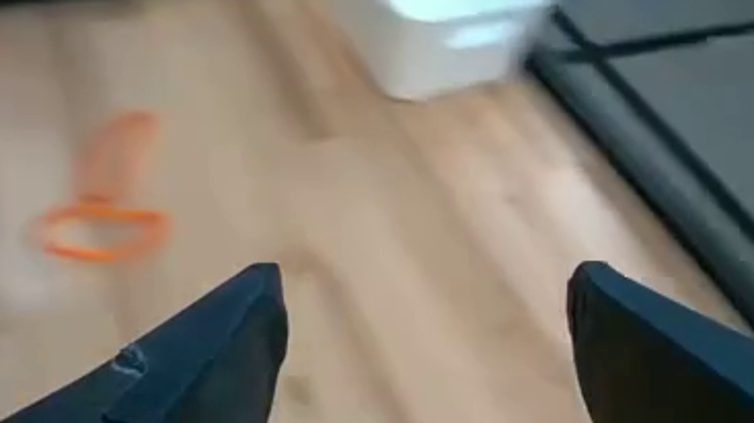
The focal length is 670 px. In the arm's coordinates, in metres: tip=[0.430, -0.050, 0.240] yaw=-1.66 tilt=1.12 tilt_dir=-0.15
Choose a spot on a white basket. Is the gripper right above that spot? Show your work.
White basket: at (434, 15)
Where the gripper would land: below the picture
Error right in the picture ≈ 0.049 m
Error up in the picture ≈ 0.339 m
Picture right, in the arm's axes = (cos(yaw), sin(yaw)) = (cos(-1.66), sin(-1.66)) = (-0.089, -0.996)
Picture up, in the arm's axes = (-sin(yaw), cos(yaw)) = (0.996, -0.089)
Move = error right × picture right + error up × picture up = 0.049 × (-0.089, -0.996) + 0.339 × (0.996, -0.089) = (0.333, -0.079) m
New position = tip + move = (0.430, -0.050) + (0.333, -0.079) = (0.763, -0.129) m
Length of the move = √(0.333² + (-0.079)²) = 0.342 m
Lined up (within 0.02 m)? 0.342 ≥ 0.02, so no
